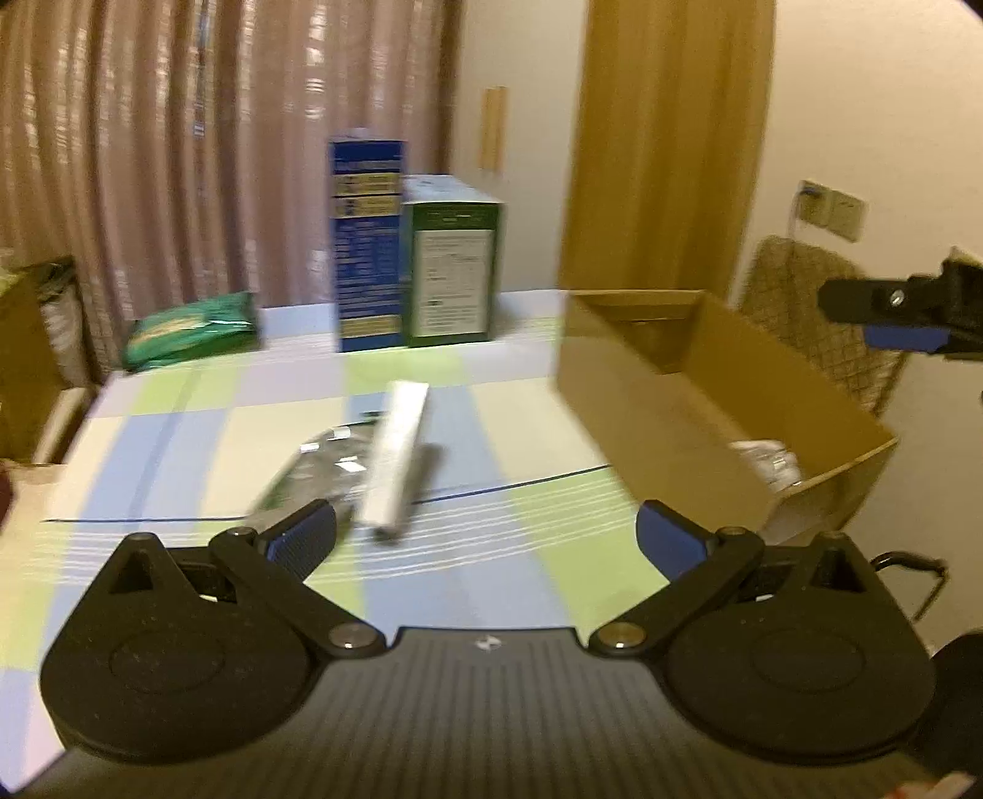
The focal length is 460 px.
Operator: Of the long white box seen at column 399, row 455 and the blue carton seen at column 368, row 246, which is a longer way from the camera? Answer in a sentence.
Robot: Depth comparison of the long white box seen at column 399, row 455 and the blue carton seen at column 368, row 246: the farther is the blue carton.
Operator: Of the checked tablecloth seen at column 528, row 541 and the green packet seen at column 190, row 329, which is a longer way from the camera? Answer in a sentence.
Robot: Depth comparison of the checked tablecloth seen at column 528, row 541 and the green packet seen at column 190, row 329: the farther is the green packet.
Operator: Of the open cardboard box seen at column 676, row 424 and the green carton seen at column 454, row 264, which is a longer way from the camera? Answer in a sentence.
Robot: Depth comparison of the open cardboard box seen at column 676, row 424 and the green carton seen at column 454, row 264: the farther is the green carton.
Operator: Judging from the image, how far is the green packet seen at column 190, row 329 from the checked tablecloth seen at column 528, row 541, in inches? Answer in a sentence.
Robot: distance from the green packet seen at column 190, row 329 to the checked tablecloth seen at column 528, row 541 is roughly 20 inches
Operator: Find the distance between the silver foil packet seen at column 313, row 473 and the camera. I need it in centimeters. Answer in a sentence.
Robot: The silver foil packet seen at column 313, row 473 is at a depth of 36 centimeters.
